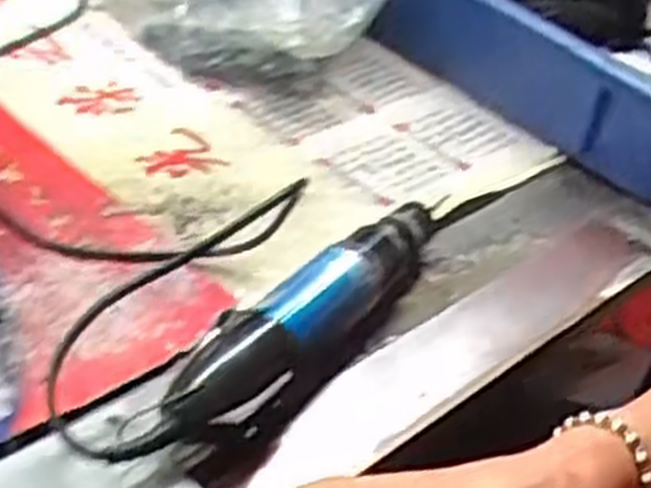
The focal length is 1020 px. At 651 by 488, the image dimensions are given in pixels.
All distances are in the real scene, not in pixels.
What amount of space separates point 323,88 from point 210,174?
0.416 feet

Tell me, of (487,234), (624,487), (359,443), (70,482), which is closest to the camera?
(624,487)

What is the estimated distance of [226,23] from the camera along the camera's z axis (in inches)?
27.44

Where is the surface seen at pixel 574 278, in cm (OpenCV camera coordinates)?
(13.4, 1.9, 56.5)

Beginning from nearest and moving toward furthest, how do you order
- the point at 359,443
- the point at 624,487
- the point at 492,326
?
the point at 624,487 → the point at 359,443 → the point at 492,326

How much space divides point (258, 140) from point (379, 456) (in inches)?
10.45

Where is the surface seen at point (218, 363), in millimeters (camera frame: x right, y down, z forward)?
(-47, 52, 439)

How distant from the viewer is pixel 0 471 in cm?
40.4

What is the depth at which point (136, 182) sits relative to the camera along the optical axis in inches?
23.29

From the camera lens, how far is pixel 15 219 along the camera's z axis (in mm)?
554

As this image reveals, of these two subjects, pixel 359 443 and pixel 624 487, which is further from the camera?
pixel 359 443

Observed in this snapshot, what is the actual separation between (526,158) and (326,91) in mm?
140

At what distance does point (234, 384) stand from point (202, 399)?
1.8 centimetres

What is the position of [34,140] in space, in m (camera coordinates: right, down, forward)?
(-0.179, -0.063, 0.620)

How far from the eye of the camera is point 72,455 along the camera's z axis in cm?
40.7

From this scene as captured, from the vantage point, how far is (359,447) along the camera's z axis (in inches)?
17.96

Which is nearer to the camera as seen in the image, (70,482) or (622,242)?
(70,482)

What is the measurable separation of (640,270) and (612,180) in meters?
0.086

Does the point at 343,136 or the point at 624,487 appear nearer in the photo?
the point at 624,487

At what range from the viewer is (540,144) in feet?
2.224

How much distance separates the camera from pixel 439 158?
0.662 m

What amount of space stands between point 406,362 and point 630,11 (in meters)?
0.436

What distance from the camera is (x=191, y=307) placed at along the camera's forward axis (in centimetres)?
50.9
